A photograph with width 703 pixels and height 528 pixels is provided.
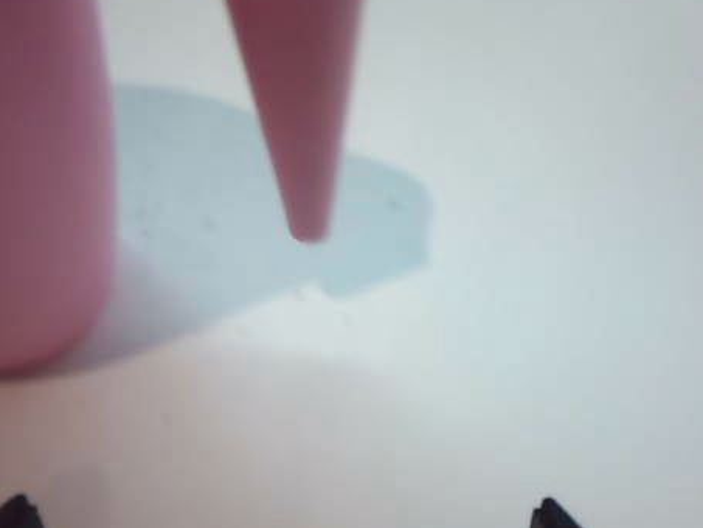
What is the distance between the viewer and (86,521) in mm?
224

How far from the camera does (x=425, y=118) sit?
12.38 inches

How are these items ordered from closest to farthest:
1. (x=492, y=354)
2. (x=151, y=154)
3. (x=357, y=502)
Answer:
(x=357, y=502)
(x=492, y=354)
(x=151, y=154)

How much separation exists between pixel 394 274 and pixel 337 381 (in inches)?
1.93

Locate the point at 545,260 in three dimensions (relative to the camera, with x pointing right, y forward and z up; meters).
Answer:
(0.076, 0.276, 0.002)

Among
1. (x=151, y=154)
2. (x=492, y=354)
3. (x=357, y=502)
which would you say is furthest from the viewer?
(x=151, y=154)

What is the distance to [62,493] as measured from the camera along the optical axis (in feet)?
0.750

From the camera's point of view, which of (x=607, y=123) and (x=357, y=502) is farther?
(x=607, y=123)

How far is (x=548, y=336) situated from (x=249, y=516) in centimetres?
12.2

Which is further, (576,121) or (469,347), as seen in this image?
(576,121)

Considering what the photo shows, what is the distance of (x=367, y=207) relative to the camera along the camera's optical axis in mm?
289

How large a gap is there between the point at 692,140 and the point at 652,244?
0.204 ft

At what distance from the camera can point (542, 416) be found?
0.242 metres

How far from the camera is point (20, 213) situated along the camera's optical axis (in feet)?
0.566

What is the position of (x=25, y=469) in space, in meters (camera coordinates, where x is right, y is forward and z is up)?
(-0.106, 0.232, -0.067)

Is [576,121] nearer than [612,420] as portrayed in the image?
No

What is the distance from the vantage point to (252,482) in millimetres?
230

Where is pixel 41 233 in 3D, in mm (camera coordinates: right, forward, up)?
(-81, 185, 8)

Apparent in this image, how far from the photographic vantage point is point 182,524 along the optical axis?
223mm

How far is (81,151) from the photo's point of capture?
17.7 centimetres

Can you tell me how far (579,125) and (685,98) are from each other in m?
0.053

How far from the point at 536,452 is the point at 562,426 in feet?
0.044

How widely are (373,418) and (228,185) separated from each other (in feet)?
0.382
